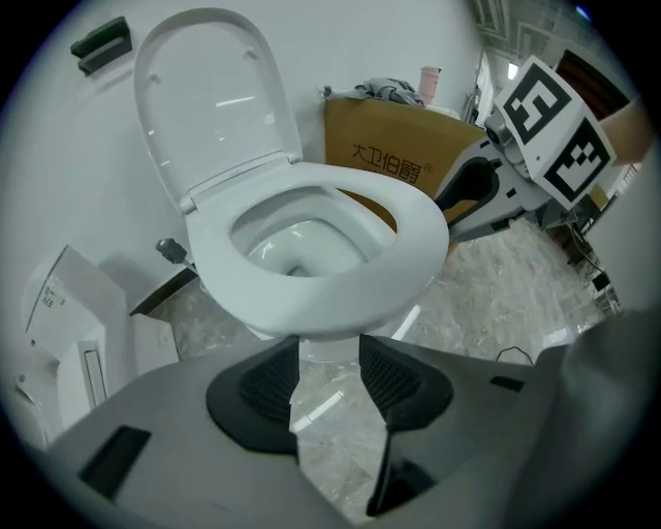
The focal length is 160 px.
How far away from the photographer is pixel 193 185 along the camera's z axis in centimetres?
30.8

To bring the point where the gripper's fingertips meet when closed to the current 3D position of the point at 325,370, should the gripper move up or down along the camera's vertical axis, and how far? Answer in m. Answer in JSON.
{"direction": "down", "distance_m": 0.344}

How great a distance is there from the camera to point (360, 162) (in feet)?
2.114

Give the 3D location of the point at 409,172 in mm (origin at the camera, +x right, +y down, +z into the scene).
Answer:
(304, -344, 505)

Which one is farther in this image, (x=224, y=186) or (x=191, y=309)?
(x=191, y=309)

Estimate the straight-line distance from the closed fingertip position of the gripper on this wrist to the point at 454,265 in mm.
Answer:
964

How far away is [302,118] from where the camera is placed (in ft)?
1.877

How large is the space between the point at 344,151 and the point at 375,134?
0.206 meters

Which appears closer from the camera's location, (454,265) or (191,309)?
(191,309)

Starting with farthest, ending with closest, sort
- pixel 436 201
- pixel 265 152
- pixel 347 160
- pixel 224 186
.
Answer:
pixel 347 160, pixel 265 152, pixel 224 186, pixel 436 201

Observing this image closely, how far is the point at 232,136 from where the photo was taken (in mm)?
311

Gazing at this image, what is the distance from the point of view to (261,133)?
35.5 cm

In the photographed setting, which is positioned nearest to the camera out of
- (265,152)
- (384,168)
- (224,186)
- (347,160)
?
(224,186)

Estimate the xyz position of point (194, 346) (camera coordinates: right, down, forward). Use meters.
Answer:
(-0.616, 0.387, 0.524)

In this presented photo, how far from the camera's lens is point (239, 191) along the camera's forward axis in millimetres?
349

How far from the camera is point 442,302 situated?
64.8cm

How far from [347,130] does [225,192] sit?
599mm

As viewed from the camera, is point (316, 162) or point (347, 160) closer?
point (347, 160)

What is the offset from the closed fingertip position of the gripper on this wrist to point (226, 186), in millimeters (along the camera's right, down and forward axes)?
(-282, -256, 236)

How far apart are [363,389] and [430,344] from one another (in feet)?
1.109

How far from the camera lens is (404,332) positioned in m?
0.585

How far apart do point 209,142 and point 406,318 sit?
0.916 meters

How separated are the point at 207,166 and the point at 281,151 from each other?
22.7 cm

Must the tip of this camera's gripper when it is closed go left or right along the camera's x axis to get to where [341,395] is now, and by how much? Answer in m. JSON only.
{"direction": "right", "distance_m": 0.034}

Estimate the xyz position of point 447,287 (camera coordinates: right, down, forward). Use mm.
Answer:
(611, 132, 685)

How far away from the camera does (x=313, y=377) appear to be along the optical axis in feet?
1.604

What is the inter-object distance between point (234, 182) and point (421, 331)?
86.6 cm
